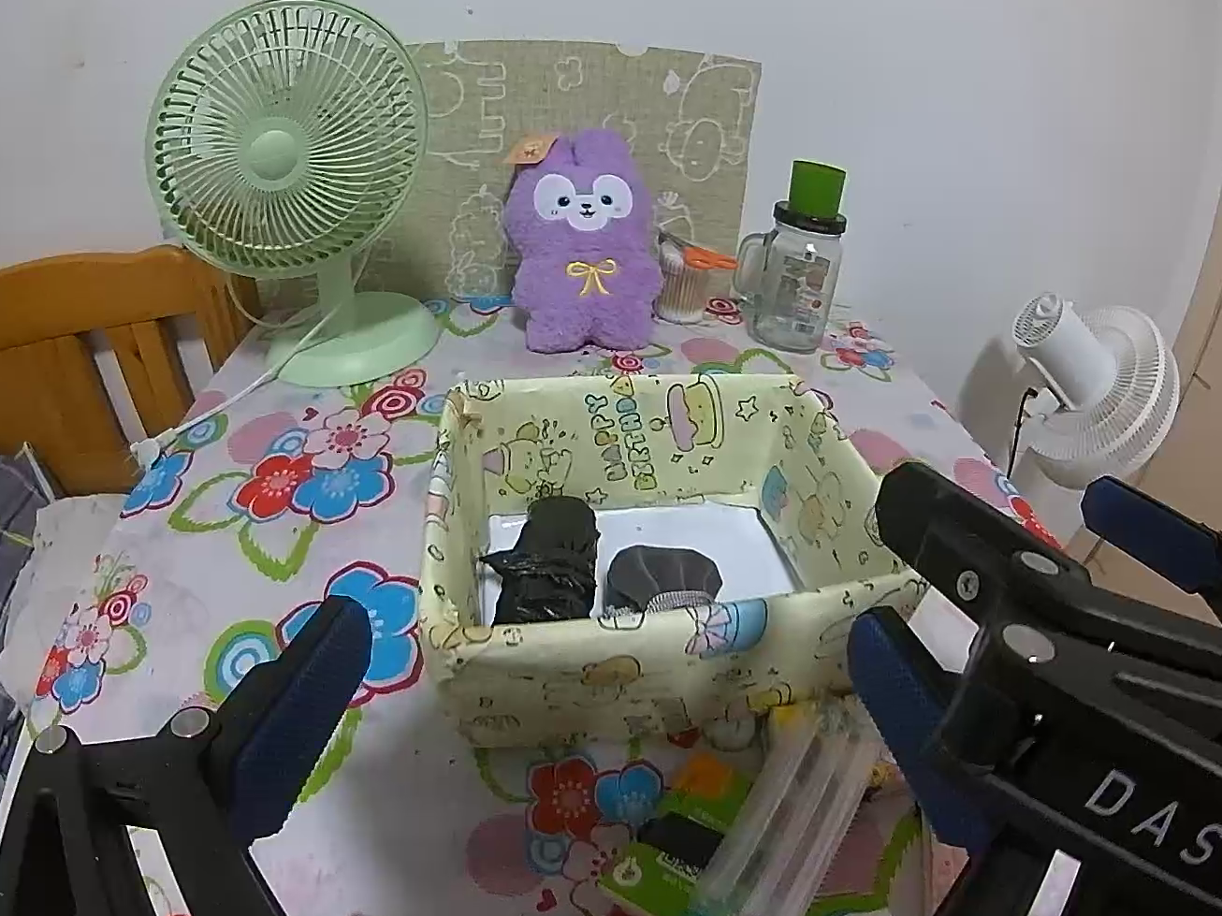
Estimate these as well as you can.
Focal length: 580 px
Dragging both straight at the camera, does the green desk fan located at <289, 123> reach it before the purple plush toy located at <575, 211>? Answer: Yes
Would pushing the purple plush toy located at <575, 211> away from the green desk fan located at <289, 123> send it rightward in this image? Answer: Yes
For someone standing behind the camera and facing the same way, is the green desk fan located at <289, 123> to their left or right of the purple plush toy located at <575, 211>? Answer: Left
Using a depth slice that isolates whichever of the green desk fan located at <289, 123> and the purple plush toy located at <575, 211> is nearer, would the slice exclude the purple plush toy located at <575, 211>? Answer: Yes
